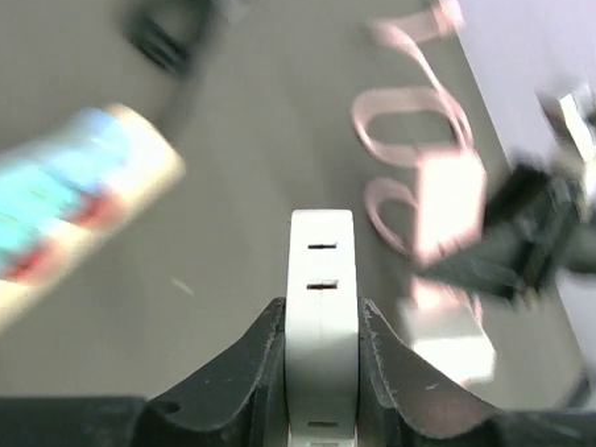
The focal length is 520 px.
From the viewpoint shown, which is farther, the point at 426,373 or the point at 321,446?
the point at 321,446

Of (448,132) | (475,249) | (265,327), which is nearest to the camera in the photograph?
(265,327)

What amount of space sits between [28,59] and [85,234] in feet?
0.393

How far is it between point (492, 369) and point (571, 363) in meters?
0.194

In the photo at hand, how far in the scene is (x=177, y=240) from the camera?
0.347 meters

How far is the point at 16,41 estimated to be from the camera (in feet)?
1.042

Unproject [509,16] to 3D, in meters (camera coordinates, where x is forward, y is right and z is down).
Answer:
(0.691, 0.286, -0.280)

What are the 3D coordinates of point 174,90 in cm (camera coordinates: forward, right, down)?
(38.0, -8.9, -9.6)

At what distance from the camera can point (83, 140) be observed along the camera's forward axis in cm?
24.5

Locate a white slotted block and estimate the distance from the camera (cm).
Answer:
(322,264), 12.7 cm

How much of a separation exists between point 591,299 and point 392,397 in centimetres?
75.0

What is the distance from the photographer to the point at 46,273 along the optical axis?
266mm

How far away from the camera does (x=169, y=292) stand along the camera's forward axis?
0.333m

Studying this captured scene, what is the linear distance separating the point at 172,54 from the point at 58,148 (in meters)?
0.159

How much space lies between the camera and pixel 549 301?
65.4cm

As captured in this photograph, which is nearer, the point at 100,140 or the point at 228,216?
the point at 100,140

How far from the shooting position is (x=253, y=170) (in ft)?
1.326

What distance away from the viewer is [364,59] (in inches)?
21.18
